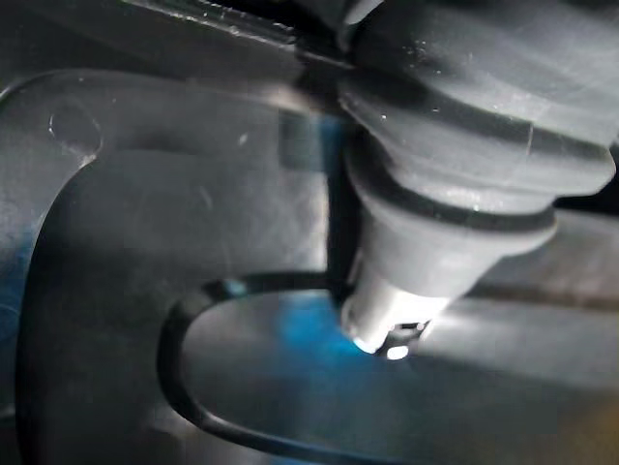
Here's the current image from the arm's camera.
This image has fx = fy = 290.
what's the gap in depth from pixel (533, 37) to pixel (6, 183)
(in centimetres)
Approx. 3.5 cm.
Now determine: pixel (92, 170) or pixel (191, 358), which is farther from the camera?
Pixel (191, 358).
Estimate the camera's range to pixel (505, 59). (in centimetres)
Approx. 4.9 cm.
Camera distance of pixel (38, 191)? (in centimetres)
Approx. 8.4 cm.
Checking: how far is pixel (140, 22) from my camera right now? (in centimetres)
Approx. 6.8 cm.
